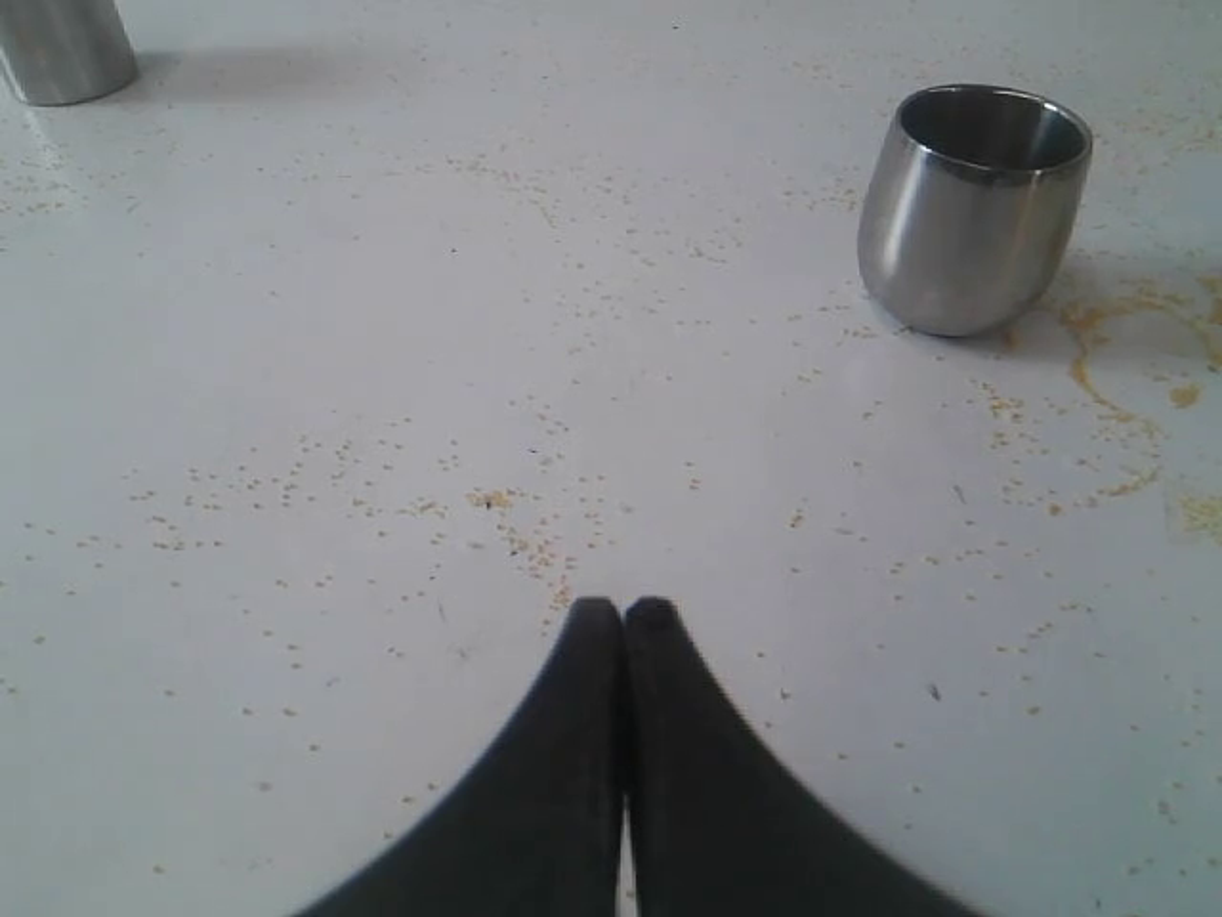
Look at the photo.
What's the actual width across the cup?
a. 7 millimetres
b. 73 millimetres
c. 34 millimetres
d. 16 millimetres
b
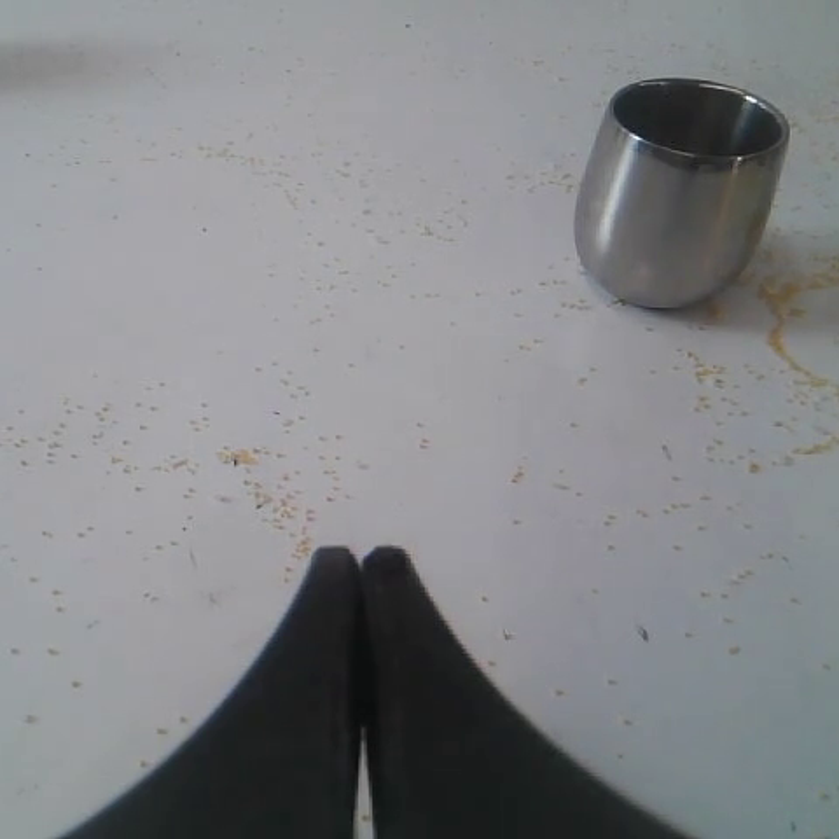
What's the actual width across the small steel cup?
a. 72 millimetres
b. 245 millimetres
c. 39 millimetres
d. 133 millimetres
a
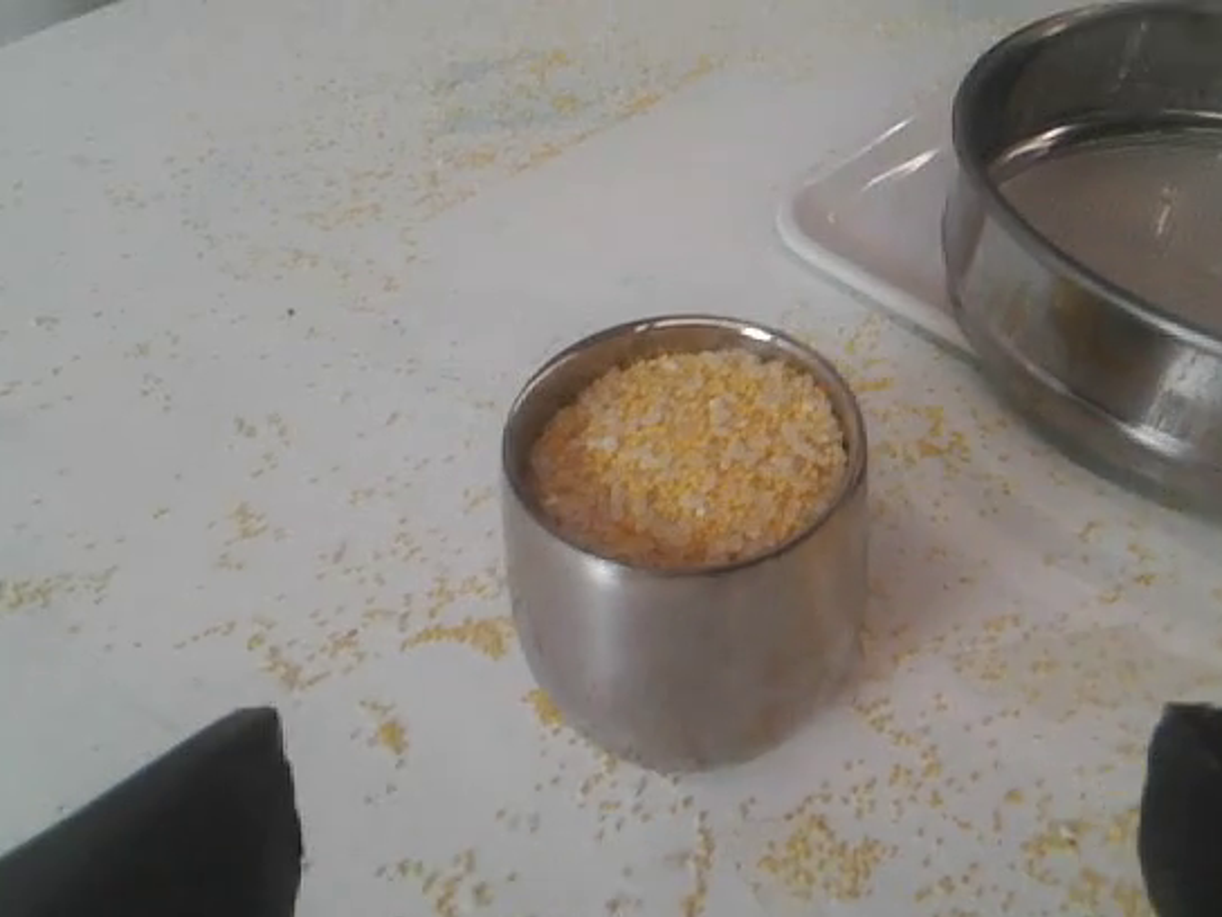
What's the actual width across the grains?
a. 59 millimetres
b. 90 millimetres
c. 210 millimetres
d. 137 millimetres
a
